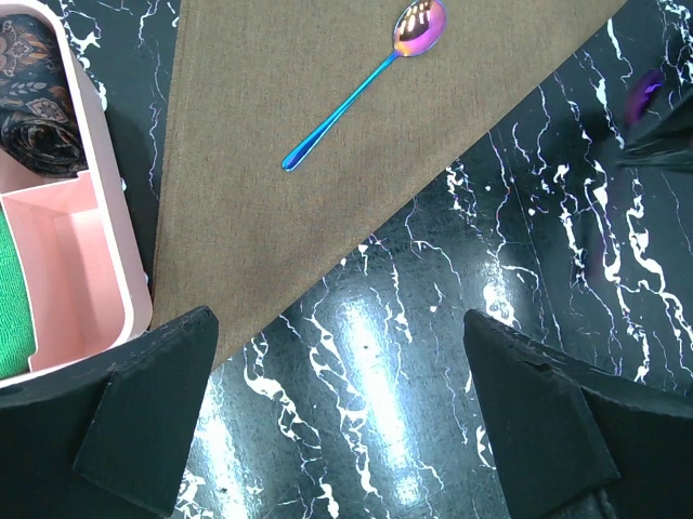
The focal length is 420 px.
(1) Checking: how far is pixel 613,235 from pixel 485,361 (centimetres)? Roughly is fine.
Solution: approx. 37 cm
(2) Checking: how far is pixel 453,331 from pixel 535,311 (centimetres)? Roughly is fine.
Solution: approx. 8 cm
(3) Checking: how far is pixel 91,238 from pixel 10,261 (centimetres)? Roughly is fine.
Solution: approx. 8 cm
(4) how much behind pixel 485,361 is pixel 471,158
In centimetres, please. Roughly is fine.
Solution: approx. 27 cm
(5) Say the depth of pixel 535,311. In centimetres, please. Roughly is fine.
Solution: approx. 39 cm
(6) How far away does pixel 10,261 sit from the point where this was shot (centimetres)? Roughly is fine.
Solution: approx. 26 cm
(7) Estimate how far from the lens pixel 453,331 is. In centimetres, please. Roughly is fine.
Solution: approx. 38 cm
(8) Seen from the camera, which is farther off, pixel 613,235 or pixel 91,238?
Solution: pixel 613,235
